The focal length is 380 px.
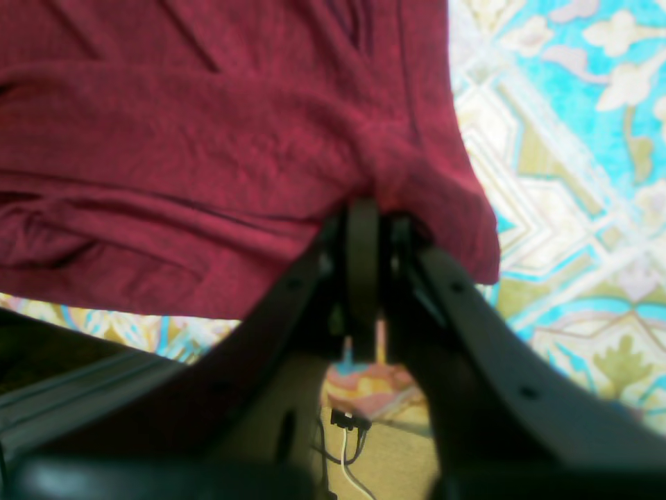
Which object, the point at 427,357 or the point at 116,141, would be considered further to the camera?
the point at 116,141

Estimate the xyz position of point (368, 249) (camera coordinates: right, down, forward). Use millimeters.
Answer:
(9, 0, 97)

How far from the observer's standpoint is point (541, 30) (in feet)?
0.41

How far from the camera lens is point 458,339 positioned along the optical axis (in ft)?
0.22

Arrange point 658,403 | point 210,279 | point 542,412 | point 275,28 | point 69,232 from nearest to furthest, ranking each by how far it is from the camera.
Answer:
point 542,412
point 658,403
point 275,28
point 210,279
point 69,232

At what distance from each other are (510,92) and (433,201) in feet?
0.16

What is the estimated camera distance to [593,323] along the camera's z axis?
4.89 inches

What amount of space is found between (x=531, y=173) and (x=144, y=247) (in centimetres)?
16.9

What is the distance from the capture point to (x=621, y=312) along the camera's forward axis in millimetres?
120

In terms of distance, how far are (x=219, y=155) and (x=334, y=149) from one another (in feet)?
0.17

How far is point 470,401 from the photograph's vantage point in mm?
65

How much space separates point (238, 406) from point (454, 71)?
13.3cm

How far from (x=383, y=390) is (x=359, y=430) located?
3.022ft

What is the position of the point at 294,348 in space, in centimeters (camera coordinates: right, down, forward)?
(-0.7, 1.8, 7.1)

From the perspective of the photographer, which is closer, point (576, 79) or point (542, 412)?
point (542, 412)

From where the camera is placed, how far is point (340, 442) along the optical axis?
1018 mm

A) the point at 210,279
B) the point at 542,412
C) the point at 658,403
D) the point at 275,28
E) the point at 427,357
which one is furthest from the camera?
the point at 210,279

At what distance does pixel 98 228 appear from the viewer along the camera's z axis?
192 mm

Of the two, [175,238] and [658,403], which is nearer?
[658,403]

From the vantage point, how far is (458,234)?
0.13 metres

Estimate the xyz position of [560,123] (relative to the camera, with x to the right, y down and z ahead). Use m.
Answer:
(0.079, -0.044, 0.123)

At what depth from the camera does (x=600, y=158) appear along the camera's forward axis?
0.390ft

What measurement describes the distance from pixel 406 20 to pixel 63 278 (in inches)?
8.12
